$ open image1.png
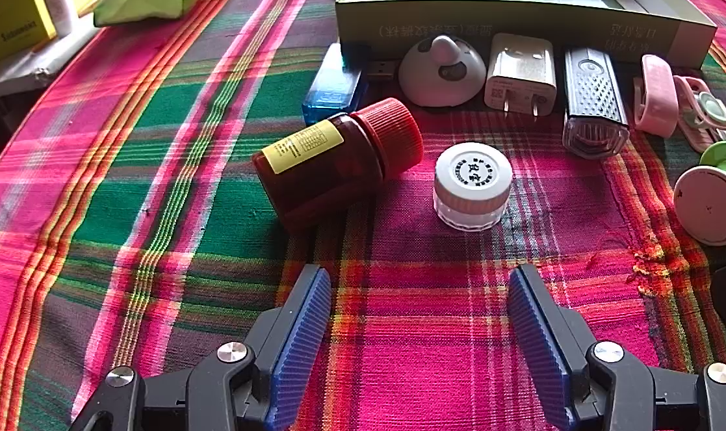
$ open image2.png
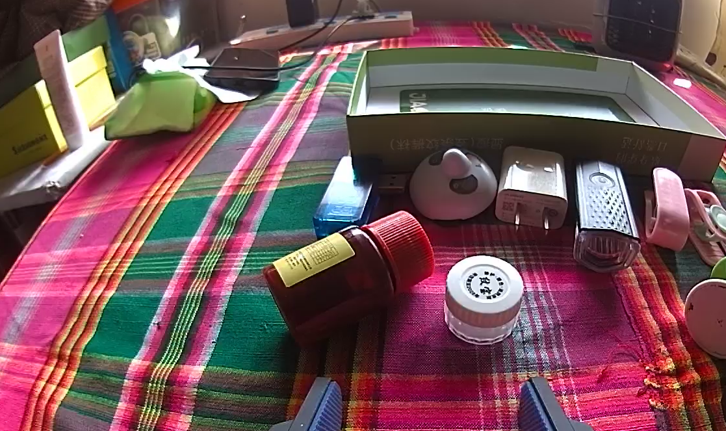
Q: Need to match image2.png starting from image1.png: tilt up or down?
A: up
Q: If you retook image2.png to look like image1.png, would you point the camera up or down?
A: down
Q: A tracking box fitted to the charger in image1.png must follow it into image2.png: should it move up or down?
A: down
